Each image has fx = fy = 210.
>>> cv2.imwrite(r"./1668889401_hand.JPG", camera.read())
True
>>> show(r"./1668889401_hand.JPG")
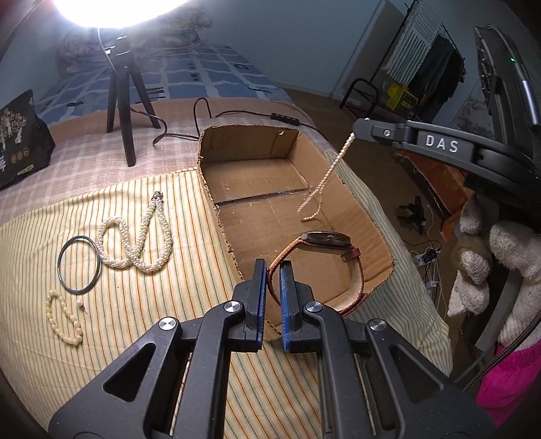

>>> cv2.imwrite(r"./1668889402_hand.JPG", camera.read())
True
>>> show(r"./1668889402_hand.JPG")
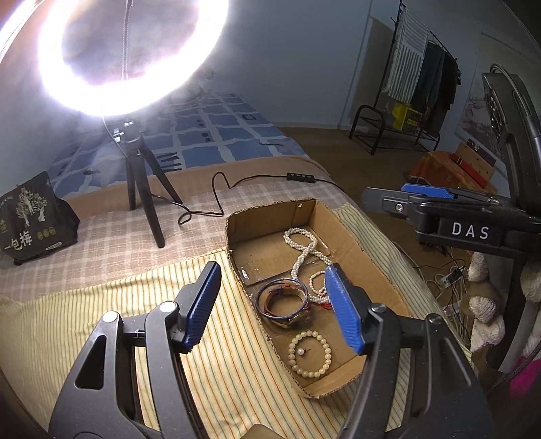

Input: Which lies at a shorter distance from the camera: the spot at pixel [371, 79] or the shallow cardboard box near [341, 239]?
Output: The shallow cardboard box near [341, 239] is the nearer one.
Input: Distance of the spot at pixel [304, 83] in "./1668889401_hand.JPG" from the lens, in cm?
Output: It's about 164.9 cm away.
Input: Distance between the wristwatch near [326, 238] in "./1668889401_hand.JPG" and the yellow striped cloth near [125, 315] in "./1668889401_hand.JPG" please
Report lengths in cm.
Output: About 20.0 cm apart.
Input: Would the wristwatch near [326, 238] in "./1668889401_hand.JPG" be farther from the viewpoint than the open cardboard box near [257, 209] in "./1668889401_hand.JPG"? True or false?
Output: false
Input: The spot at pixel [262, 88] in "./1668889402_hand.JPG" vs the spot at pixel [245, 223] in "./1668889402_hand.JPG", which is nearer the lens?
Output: It looks like the spot at pixel [245, 223] in "./1668889402_hand.JPG" is nearer.
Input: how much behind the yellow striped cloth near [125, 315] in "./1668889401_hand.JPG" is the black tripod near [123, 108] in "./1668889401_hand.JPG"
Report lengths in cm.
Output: The black tripod near [123, 108] in "./1668889401_hand.JPG" is 6.9 cm farther back.
